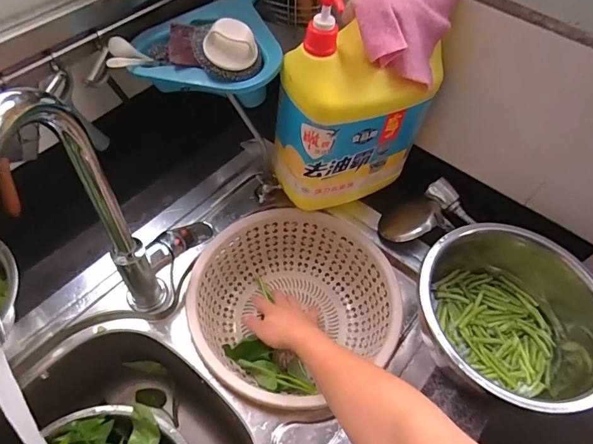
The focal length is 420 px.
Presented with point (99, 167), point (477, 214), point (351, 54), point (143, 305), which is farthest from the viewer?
point (477, 214)

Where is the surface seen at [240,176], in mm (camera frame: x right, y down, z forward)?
(-97, -78, 723)

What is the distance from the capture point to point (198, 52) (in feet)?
1.72

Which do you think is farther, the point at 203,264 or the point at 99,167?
the point at 203,264

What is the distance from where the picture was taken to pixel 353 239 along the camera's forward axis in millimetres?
676

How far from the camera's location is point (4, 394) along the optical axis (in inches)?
10.28

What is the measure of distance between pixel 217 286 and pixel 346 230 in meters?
0.23

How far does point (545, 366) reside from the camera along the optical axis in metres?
0.55

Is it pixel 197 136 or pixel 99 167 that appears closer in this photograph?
pixel 99 167

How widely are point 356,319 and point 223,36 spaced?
45.8 cm

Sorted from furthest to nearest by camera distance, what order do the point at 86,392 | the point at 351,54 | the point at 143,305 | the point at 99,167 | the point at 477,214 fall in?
1. the point at 477,214
2. the point at 86,392
3. the point at 143,305
4. the point at 351,54
5. the point at 99,167

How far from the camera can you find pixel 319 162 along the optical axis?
578 millimetres

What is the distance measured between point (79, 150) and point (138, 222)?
310mm

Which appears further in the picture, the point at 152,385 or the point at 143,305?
the point at 152,385

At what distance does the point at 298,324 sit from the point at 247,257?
20.3cm

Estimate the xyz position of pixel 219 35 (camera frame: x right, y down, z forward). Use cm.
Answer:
(-9.3, -22.3, 50.7)

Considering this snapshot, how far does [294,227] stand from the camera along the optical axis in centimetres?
70.1

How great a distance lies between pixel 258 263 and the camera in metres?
0.72

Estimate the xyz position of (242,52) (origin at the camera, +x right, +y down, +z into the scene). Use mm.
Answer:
(-66, -206, 517)

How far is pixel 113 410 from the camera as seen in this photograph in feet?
1.85

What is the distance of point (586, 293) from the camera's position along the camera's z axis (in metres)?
0.55

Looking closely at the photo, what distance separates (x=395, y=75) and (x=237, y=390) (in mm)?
429

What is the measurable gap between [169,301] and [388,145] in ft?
1.25
